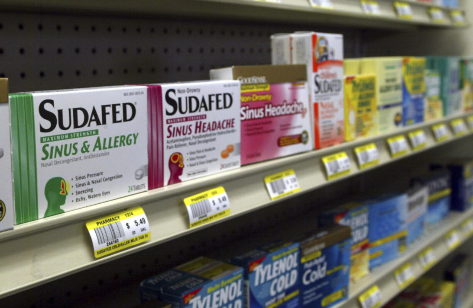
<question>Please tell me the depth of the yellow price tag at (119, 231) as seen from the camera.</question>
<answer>0.588m</answer>
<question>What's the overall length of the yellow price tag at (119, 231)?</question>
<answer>0.049m</answer>
